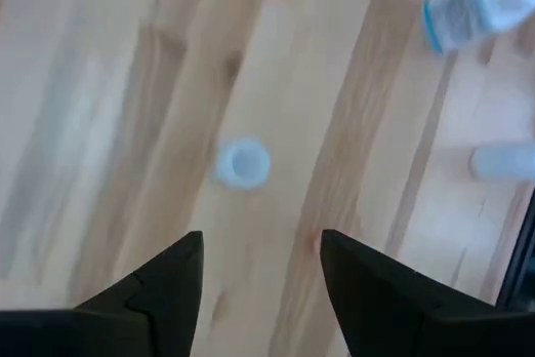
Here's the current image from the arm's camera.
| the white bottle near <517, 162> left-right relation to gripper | right |
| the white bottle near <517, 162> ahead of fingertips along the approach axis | 0.17 m |
